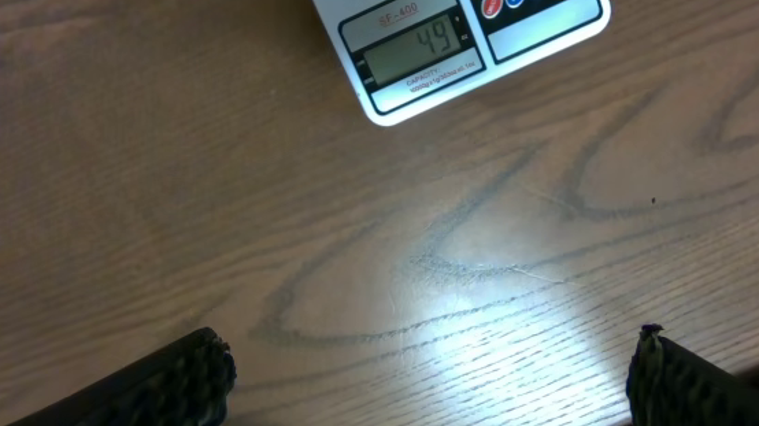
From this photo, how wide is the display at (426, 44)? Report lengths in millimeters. 20 mm.
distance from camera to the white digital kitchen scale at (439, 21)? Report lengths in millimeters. 246 mm.
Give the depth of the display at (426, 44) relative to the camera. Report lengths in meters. 0.249 m.
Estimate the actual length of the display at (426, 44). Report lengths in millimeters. 51 mm.
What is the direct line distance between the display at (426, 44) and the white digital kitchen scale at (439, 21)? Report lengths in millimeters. 14 mm.
